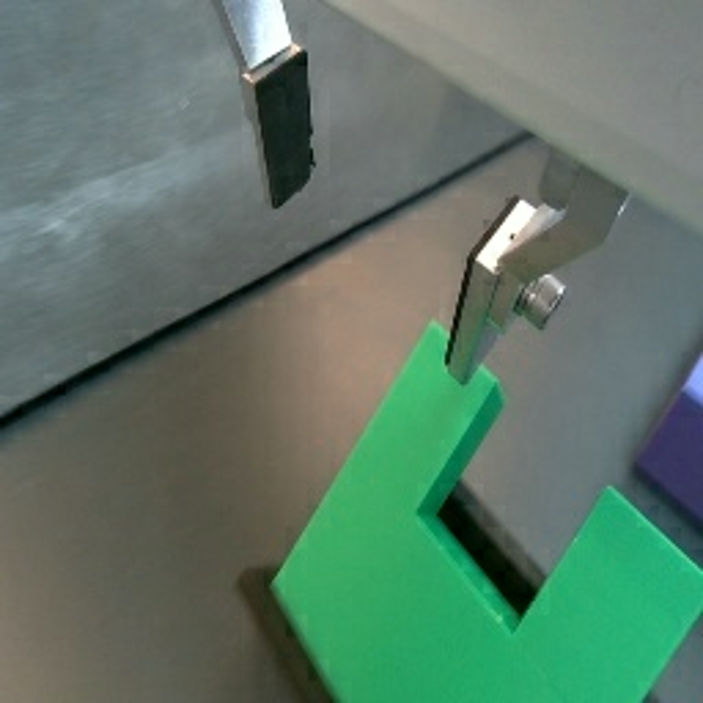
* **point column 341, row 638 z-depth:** 15 centimeters
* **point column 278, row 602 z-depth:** 16 centimeters
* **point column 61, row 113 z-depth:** 26 centimeters
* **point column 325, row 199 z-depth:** 34 centimeters
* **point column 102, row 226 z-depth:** 26 centimeters
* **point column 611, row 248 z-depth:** 37 centimeters
